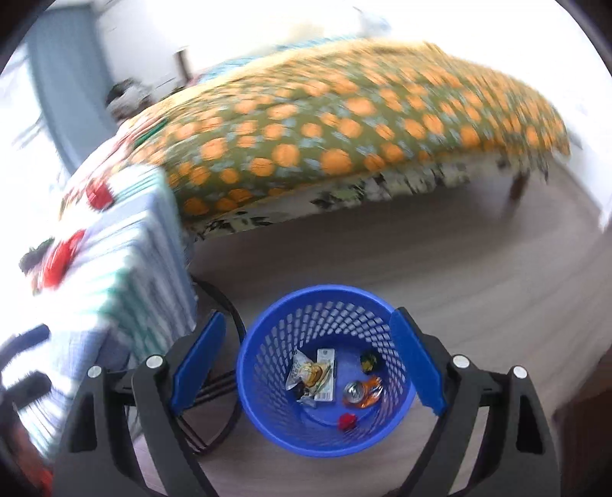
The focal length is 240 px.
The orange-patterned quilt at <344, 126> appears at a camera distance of 38.3 centimeters.
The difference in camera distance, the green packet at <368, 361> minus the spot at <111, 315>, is 29.0 centimeters.
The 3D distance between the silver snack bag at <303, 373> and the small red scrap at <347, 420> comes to 13.7 centimeters.
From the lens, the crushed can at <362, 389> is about 41.4 centimeters away.
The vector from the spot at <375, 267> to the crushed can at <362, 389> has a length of 35.0 centimeters.
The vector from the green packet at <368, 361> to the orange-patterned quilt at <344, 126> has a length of 46.8 centimeters.
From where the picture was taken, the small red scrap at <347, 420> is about 37.3 centimeters away.
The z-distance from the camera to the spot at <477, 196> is 73.3 centimeters.
